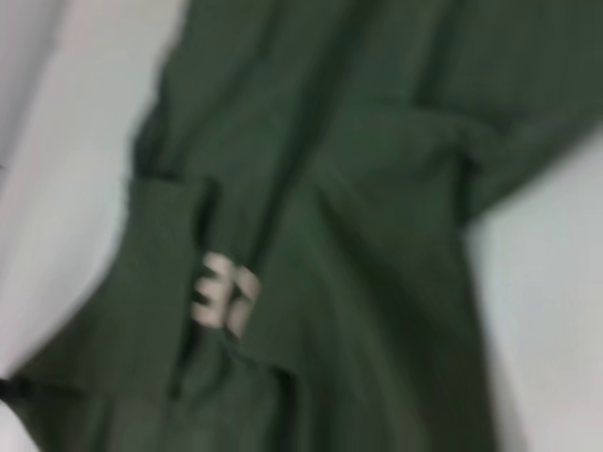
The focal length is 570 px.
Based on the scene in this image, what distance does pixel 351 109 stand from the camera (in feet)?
1.268

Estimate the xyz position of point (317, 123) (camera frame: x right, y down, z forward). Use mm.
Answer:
(8, -74, 405)

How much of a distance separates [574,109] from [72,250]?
534 millimetres

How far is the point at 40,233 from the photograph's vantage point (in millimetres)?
717

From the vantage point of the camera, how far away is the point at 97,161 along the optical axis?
0.663m

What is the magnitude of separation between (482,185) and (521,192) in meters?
0.020

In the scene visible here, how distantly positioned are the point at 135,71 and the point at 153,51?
0.115 feet

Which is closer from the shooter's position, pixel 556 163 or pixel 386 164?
pixel 556 163

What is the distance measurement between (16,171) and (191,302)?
54.6 cm

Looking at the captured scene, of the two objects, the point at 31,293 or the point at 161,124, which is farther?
the point at 31,293

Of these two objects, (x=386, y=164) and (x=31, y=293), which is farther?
(x=31, y=293)

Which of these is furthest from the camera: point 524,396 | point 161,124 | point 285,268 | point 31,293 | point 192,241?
point 31,293

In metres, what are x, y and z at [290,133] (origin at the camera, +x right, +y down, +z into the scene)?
(-0.012, -0.067, 0.408)

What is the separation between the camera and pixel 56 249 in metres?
0.666

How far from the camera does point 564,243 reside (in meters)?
0.269

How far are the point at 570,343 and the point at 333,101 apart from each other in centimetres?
22.6

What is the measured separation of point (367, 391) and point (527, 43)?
203mm

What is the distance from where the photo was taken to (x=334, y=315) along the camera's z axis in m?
0.340

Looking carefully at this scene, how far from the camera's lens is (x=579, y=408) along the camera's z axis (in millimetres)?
244

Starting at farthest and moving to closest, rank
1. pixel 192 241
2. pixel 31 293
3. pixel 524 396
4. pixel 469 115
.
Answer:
pixel 31 293 → pixel 192 241 → pixel 469 115 → pixel 524 396

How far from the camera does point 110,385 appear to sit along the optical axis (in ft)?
1.609

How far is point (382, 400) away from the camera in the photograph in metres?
0.298

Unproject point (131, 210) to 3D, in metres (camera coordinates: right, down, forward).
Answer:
(-0.163, -0.016, 0.532)
